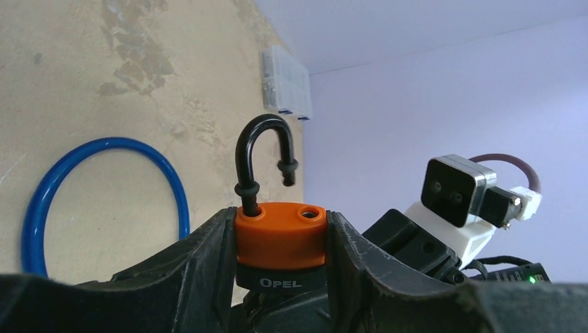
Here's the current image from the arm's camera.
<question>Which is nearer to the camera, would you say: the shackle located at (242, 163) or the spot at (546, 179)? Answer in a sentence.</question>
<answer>Of the shackle located at (242, 163) and the spot at (546, 179), the camera is closer to the shackle located at (242, 163).</answer>
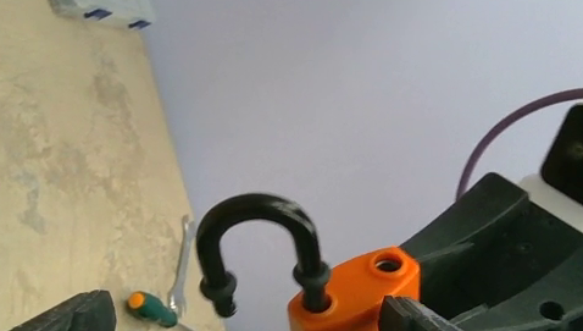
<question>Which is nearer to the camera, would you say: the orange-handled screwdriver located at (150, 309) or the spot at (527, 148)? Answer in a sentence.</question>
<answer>Of the orange-handled screwdriver located at (150, 309) and the spot at (527, 148), the camera is closer to the orange-handled screwdriver located at (150, 309).</answer>
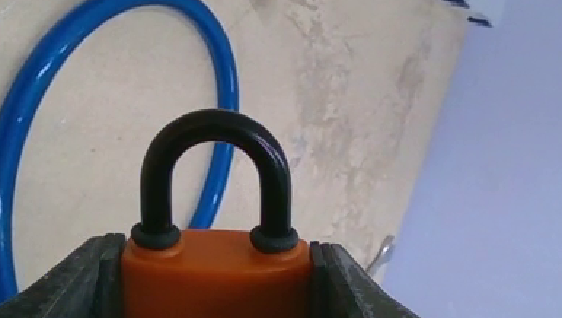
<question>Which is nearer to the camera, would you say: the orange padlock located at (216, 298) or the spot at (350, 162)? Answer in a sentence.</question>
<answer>Of the orange padlock located at (216, 298) and the spot at (350, 162), the camera is closer to the orange padlock located at (216, 298).</answer>
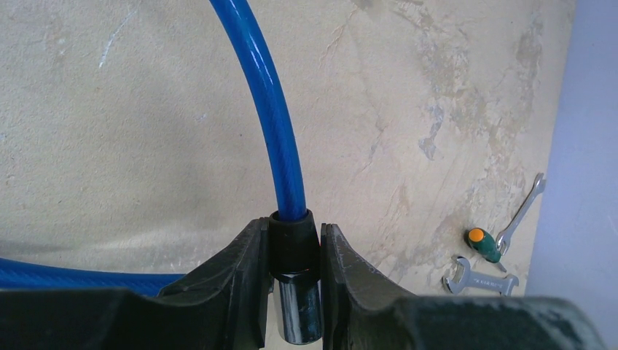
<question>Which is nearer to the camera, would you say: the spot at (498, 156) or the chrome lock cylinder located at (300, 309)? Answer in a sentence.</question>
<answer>Of the spot at (498, 156) and the chrome lock cylinder located at (300, 309), the camera is closer to the chrome lock cylinder located at (300, 309).</answer>
